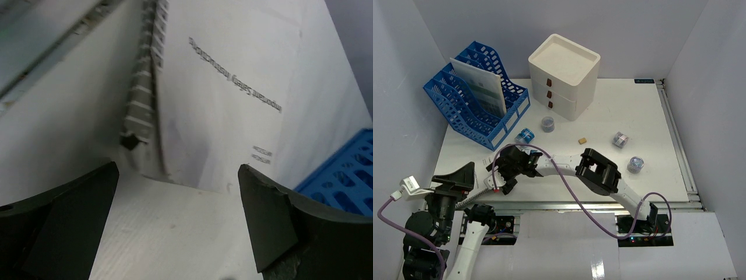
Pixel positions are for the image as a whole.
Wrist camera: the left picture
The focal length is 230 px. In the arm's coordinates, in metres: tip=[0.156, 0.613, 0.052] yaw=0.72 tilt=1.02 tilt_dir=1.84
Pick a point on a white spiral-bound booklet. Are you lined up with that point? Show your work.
White spiral-bound booklet: at (234, 87)
Going straight down, the gripper lands at: (163, 165)
Gap right in the picture ≈ 0.071 m
Gap up in the picture ≈ 0.066 m
Picture right, in the arm's axes = (cos(yaw), sin(yaw)) = (cos(0.72), sin(0.72)) = (0.752, 0.659)
Picture up, in the arm's axes = (-sin(yaw), cos(yaw)) = (-0.659, 0.752)
Move = gap right * picture right + gap up * picture up = 0.071 * (0.752, 0.659) + 0.066 * (-0.659, 0.752) = (0.010, 0.096) m
Goal = tip + move = (0.156, 0.613) + (0.010, 0.096) = (0.166, 0.709) m
Distance to move = sqrt(0.010^2 + 0.096^2) = 0.097 m
Lined up (within 0.02 m)? 0.097 >= 0.02, so no
